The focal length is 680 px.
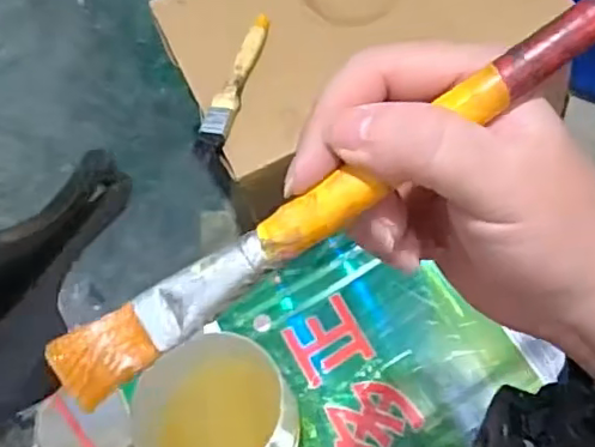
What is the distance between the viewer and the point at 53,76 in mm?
995

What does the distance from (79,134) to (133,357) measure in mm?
795

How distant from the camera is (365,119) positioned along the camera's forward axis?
7.38 inches

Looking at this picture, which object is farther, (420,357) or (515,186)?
(420,357)

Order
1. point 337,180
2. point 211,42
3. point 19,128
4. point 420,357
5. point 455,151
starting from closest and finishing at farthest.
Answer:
point 455,151 < point 337,180 < point 420,357 < point 211,42 < point 19,128

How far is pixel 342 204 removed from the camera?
19.7 centimetres

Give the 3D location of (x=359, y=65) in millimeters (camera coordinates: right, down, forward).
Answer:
(19, -47, 199)

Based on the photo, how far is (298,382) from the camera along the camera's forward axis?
0.503 metres

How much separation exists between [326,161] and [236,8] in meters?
0.504

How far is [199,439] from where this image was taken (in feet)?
1.706

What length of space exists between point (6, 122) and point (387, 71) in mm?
891

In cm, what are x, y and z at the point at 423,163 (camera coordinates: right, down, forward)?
(3.4, -1.6, 17.8)

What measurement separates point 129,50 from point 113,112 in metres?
0.102

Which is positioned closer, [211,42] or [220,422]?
[220,422]

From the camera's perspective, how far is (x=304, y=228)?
0.653 feet

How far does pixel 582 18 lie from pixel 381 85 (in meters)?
0.062

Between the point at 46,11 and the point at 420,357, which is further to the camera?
the point at 46,11

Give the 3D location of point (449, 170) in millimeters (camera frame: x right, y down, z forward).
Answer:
(41, -14, 177)

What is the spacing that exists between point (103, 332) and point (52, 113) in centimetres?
82.7

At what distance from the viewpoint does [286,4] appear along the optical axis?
655mm

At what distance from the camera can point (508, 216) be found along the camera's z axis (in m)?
0.183

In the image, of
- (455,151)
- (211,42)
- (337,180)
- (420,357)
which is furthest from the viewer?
(211,42)

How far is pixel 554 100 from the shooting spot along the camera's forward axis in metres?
0.685
